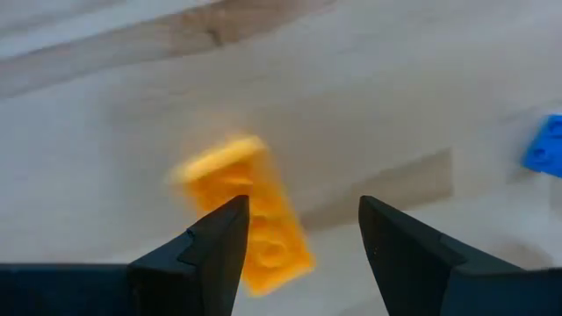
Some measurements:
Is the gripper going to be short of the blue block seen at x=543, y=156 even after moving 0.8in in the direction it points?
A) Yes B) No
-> A) Yes
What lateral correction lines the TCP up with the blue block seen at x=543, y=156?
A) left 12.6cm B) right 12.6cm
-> B) right 12.6cm
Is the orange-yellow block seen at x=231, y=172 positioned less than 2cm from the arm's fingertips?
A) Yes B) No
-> B) No
